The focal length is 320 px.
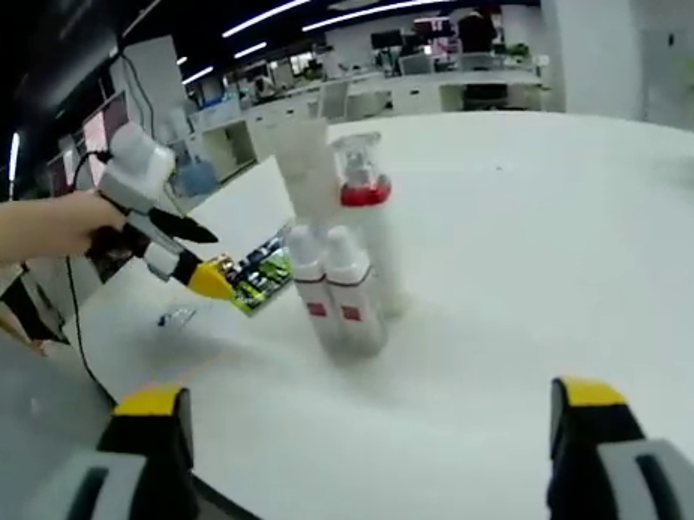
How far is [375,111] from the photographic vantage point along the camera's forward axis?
3953 millimetres

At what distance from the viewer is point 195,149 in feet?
11.042

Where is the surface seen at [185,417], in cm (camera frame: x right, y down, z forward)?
(-5.6, 5.4, 8.8)

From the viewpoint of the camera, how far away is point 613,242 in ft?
0.927

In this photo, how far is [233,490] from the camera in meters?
0.178

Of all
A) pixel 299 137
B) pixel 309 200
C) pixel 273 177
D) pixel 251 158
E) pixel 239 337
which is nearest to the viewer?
pixel 299 137

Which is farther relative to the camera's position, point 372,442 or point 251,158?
point 251,158

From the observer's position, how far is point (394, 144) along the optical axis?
766 millimetres

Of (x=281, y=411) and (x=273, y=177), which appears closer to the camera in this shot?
(x=281, y=411)

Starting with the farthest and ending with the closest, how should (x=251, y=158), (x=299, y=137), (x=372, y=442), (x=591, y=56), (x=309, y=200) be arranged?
(x=251, y=158) > (x=591, y=56) > (x=309, y=200) > (x=299, y=137) > (x=372, y=442)

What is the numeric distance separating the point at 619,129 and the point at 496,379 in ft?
3.033

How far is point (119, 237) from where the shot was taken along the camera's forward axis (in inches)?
9.89

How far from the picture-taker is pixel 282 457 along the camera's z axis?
0.655ft

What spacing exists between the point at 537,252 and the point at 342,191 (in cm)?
23.5

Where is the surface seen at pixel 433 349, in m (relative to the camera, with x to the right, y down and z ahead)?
(0.073, 0.077, 0.252)

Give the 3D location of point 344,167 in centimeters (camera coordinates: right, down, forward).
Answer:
(-0.3, -7.3, 24.0)

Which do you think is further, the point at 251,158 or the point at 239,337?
the point at 251,158

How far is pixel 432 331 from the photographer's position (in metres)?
0.268

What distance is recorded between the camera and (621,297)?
220 millimetres

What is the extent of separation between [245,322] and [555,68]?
2913mm

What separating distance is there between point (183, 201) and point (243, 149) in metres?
1.025

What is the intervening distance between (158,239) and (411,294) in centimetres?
25.8

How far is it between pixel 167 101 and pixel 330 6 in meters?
3.165
